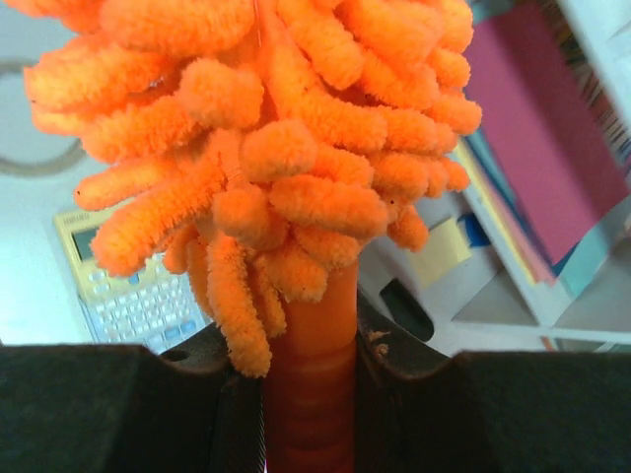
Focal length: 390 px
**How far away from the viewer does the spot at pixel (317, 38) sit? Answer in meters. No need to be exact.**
Approximately 0.07 m.

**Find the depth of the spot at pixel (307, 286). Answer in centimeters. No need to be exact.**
Approximately 8 cm.

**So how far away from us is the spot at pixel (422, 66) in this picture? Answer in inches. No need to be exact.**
Approximately 3 in.

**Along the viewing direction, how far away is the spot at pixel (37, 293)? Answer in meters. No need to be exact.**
Approximately 0.29 m.

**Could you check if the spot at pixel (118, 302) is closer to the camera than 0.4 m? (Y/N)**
Y.

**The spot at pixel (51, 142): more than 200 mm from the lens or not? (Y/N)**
Y.

